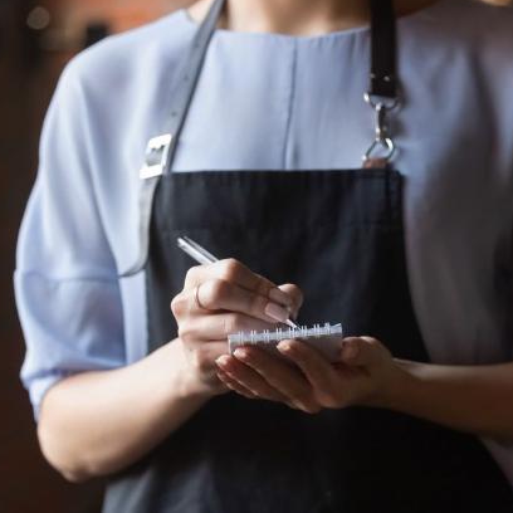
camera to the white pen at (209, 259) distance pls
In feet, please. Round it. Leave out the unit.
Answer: 6
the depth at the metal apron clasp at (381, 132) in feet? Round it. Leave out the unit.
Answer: 6
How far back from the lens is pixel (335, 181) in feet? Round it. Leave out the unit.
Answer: 6
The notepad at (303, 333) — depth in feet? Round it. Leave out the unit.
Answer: 6
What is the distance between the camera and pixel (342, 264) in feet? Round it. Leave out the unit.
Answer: 6
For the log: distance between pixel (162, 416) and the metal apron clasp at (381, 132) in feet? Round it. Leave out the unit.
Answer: 1
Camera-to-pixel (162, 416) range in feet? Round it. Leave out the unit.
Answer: 6
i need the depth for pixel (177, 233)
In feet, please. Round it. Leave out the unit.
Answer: 6
